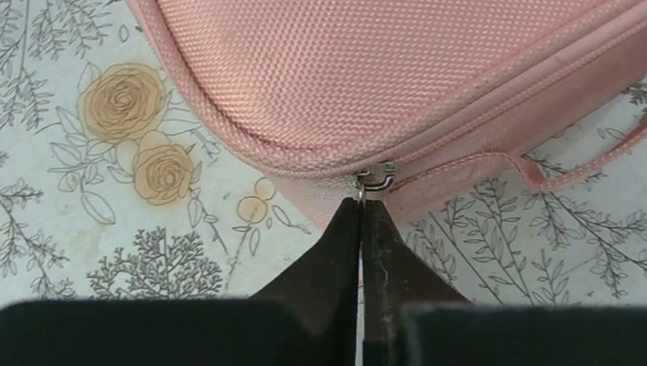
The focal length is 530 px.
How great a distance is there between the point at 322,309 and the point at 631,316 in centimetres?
5.0

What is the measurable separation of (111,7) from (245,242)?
13.6cm

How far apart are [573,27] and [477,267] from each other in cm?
11.0

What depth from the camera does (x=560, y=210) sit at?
0.202m

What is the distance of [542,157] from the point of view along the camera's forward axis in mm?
208

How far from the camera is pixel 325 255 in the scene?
0.339ft

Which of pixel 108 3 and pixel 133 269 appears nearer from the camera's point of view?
pixel 133 269

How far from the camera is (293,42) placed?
0.126 m

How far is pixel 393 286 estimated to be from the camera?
87 mm

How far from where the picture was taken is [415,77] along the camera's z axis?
12.2cm

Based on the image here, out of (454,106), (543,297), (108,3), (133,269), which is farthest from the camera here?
(108,3)

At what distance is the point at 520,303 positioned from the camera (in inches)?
7.68

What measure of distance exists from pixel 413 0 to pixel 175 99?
0.144m

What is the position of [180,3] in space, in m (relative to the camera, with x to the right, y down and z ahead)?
(-0.037, -0.047, 0.136)

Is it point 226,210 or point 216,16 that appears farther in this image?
point 226,210

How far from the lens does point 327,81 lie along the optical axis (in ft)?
0.405

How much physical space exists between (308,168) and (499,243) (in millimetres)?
110

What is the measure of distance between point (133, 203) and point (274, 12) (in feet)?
0.427

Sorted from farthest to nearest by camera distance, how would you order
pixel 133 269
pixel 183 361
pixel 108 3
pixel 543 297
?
pixel 108 3 > pixel 133 269 > pixel 543 297 > pixel 183 361

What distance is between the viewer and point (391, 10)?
12.5cm

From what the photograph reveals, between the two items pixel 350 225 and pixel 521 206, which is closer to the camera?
pixel 350 225

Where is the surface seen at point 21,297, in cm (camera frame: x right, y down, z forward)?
(-12.1, 4.5, 22.5)

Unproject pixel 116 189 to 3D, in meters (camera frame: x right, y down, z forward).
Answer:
(-0.087, 0.002, 0.231)
